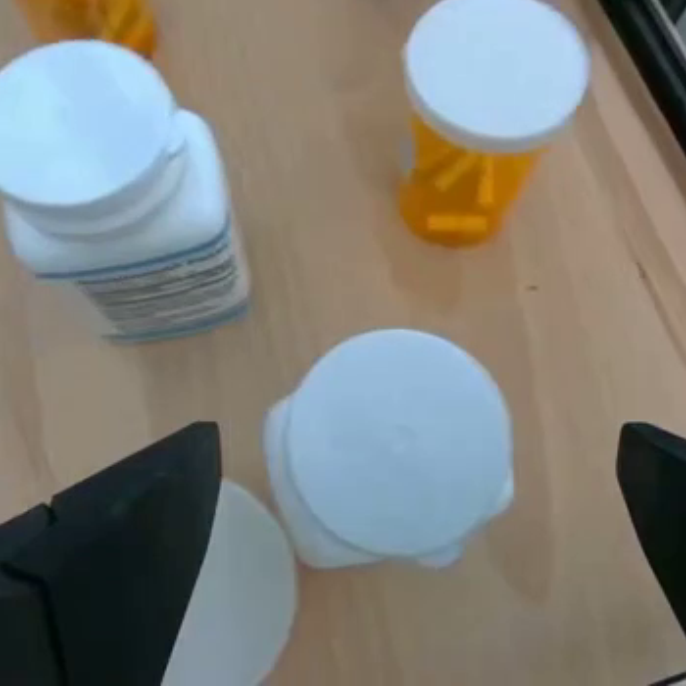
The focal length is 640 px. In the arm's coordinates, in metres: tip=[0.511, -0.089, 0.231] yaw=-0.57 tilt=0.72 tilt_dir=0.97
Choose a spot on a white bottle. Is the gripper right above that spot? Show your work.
White bottle: at (392, 451)
Spot straight below the gripper: (429, 446)
Gap right in the picture ≈ -0.006 m
Gap up in the picture ≈ -0.002 m
Picture right, in the arm's axes = (cos(yaw), sin(yaw)) = (cos(-0.57), sin(-0.57)) = (0.842, -0.540)
Picture up, in the arm's axes = (-sin(yaw), cos(yaw)) = (0.540, 0.842)
Move = gap right × picture right + gap up × picture up = -0.006 × (0.842, -0.540) + (-0.002) × (0.540, 0.842) = (-0.006, 0.002) m
New position = tip + move = (0.511, -0.089) + (-0.006, 0.002) = (0.505, -0.087) m
Length of the move = √((-0.006)² + 0.002²) = 0.006 m
Lined up (within 0.02 m)? 0.006 < 0.02, so yes
